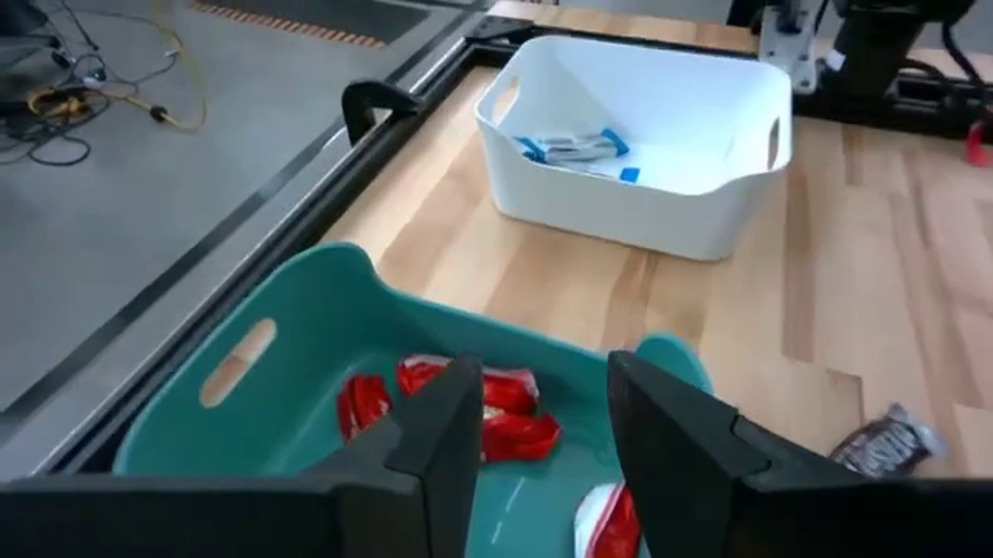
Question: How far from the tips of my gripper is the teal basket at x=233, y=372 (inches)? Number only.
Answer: 7.4

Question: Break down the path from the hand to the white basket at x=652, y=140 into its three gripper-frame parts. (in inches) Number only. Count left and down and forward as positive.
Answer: (-4.5, -1.0, +13.3)

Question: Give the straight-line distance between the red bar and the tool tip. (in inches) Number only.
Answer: 5.4

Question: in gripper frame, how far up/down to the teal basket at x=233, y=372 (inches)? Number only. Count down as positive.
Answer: +2.6

